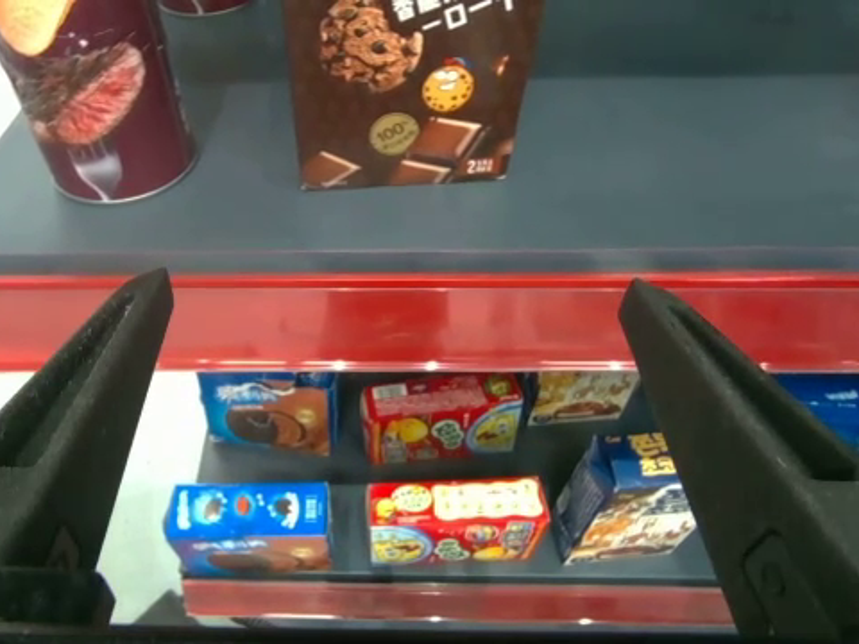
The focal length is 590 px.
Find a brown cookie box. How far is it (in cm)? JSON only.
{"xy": [367, 54], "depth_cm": 20.1}
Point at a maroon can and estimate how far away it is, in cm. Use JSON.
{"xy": [81, 47], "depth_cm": 19.6}
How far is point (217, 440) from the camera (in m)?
0.592
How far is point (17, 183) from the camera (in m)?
0.259
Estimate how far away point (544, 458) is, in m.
0.560
